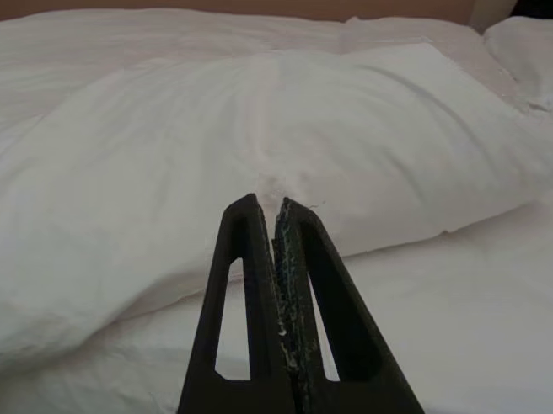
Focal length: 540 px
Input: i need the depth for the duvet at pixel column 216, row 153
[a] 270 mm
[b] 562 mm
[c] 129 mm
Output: b
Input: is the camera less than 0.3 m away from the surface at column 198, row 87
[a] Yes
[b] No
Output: b
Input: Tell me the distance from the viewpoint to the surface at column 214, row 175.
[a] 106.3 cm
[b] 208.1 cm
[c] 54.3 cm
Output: c
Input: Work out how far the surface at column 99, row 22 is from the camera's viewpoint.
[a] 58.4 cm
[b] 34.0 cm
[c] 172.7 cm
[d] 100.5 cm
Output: c
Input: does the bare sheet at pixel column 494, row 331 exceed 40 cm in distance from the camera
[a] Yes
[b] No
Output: a
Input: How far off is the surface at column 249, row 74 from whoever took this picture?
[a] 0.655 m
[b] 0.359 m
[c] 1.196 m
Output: a
